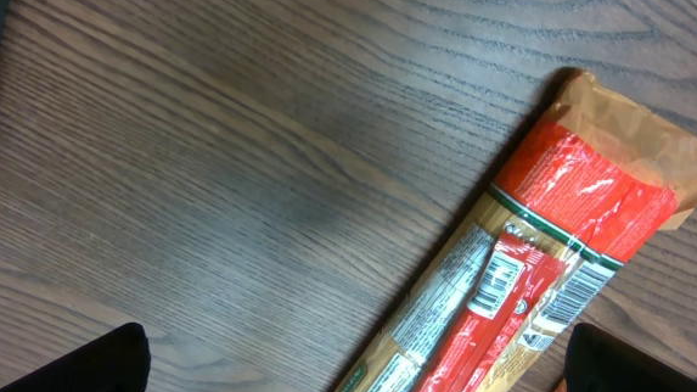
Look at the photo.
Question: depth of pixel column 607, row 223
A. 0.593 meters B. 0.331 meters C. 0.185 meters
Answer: C

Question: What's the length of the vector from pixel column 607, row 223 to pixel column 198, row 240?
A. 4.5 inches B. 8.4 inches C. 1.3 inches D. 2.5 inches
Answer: B

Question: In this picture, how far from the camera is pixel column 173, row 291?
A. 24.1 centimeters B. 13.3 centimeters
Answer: A

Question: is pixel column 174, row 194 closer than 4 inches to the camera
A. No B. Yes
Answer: A

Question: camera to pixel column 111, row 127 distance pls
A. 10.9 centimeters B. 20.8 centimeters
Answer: B

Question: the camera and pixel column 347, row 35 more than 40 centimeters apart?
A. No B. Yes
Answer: A

